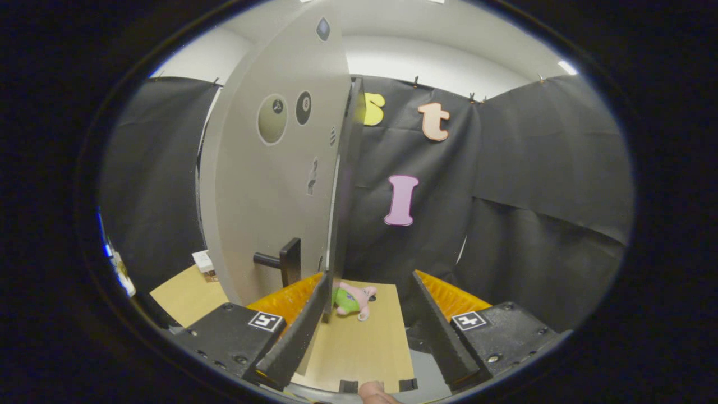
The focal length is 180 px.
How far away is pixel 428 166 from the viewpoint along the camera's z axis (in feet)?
3.049

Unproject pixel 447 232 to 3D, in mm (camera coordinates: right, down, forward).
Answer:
(483, 154, 986)

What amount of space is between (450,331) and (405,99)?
3.825ft

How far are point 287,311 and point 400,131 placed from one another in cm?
102.4

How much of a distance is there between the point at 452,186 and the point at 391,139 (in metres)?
0.450

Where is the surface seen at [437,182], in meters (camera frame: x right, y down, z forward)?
(0.412, -0.172, 0.963)

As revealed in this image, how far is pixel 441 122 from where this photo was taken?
0.891 meters

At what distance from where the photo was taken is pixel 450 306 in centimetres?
9.1

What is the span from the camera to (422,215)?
38.76 inches

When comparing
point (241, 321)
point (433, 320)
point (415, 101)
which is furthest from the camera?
point (415, 101)

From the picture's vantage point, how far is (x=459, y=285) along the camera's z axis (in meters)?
0.899

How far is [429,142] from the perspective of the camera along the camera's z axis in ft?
3.015

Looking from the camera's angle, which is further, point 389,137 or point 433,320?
point 389,137

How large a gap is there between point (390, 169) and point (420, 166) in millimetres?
170

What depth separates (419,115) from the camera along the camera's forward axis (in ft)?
2.920

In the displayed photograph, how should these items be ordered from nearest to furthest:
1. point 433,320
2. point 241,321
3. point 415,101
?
point 241,321, point 433,320, point 415,101

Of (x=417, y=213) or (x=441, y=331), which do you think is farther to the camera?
(x=417, y=213)

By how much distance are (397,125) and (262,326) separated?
3.477ft

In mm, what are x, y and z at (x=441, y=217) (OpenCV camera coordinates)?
(439, 56, 977)

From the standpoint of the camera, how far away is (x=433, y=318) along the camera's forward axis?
0.277 feet

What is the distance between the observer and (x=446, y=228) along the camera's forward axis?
0.983 m

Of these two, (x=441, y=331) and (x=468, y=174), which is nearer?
(x=441, y=331)

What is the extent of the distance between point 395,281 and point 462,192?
2.412 ft
